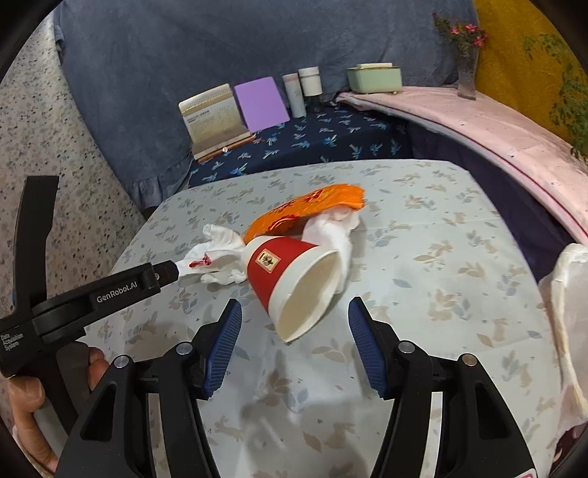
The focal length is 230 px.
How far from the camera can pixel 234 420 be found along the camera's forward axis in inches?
5.72

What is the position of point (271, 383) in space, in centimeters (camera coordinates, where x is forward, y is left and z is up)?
(16.5, 2.1, -11.4)

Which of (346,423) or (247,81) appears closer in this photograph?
(346,423)

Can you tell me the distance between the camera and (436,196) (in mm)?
276

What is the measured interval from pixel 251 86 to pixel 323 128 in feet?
1.207

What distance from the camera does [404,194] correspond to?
292 mm

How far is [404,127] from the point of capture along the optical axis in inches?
24.14

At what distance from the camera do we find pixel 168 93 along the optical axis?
1.969 ft

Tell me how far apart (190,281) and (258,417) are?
0.188 m

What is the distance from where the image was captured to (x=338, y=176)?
0.358m

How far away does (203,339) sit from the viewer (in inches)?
3.25

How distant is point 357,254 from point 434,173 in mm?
227

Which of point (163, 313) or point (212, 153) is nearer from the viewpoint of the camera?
point (163, 313)

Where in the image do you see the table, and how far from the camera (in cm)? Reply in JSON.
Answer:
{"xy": [441, 276], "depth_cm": 19.4}

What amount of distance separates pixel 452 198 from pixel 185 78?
0.907 meters

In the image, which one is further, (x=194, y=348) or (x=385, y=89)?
(x=385, y=89)

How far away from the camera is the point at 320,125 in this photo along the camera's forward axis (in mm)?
681

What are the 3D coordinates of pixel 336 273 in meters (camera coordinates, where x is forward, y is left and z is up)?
(0.194, -0.035, -0.022)

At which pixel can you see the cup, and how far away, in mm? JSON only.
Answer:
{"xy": [294, 283], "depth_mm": 163}
